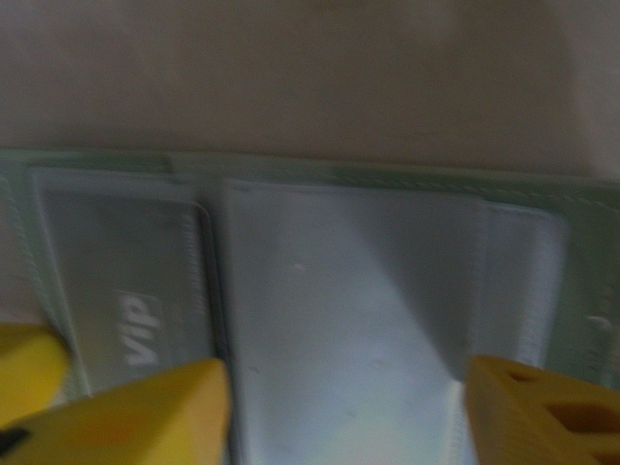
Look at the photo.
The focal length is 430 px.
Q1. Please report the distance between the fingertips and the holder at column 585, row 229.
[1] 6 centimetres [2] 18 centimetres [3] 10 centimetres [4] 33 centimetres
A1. 1

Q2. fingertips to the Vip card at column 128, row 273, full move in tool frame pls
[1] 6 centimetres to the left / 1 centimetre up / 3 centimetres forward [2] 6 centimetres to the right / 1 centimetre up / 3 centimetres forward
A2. 1

